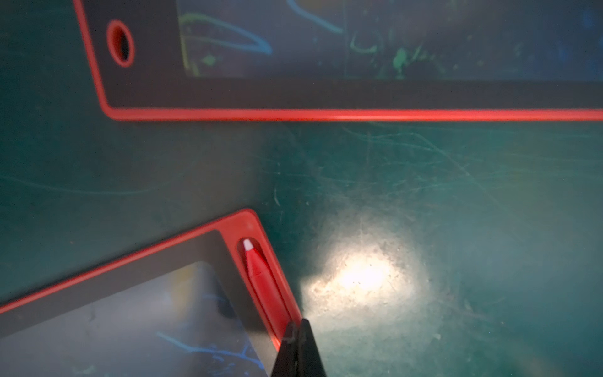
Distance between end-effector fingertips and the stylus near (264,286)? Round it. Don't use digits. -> One inch.
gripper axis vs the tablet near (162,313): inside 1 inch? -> Nope.
